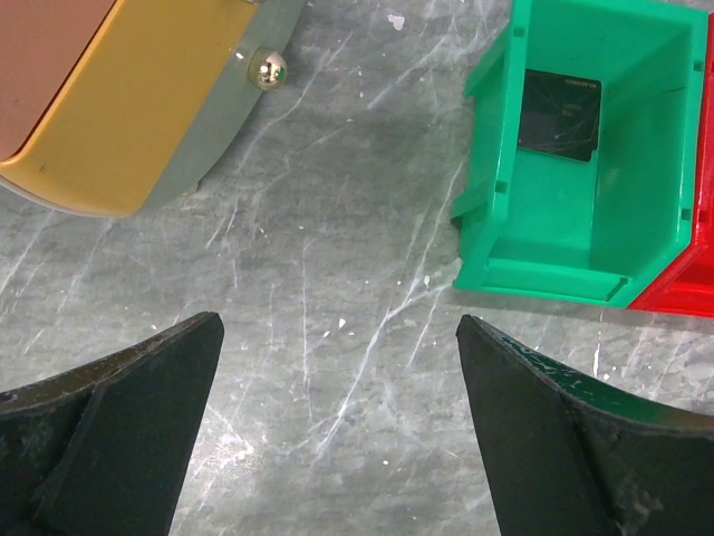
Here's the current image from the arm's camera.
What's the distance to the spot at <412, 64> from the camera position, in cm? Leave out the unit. 31.7
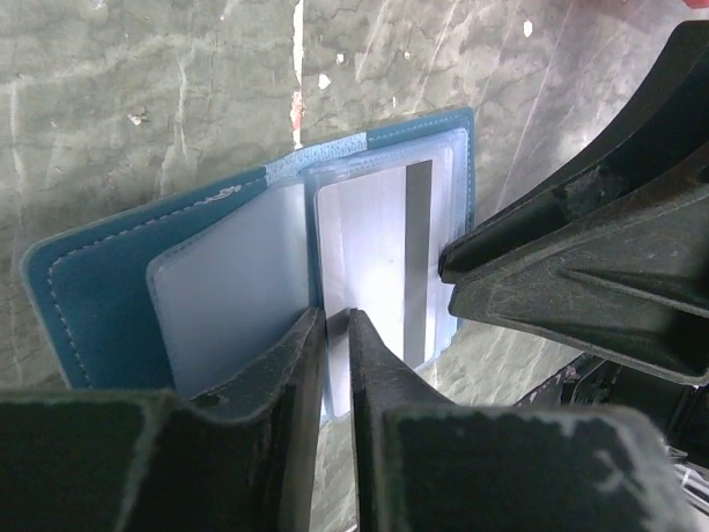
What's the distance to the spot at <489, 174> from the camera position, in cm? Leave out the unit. 20.3
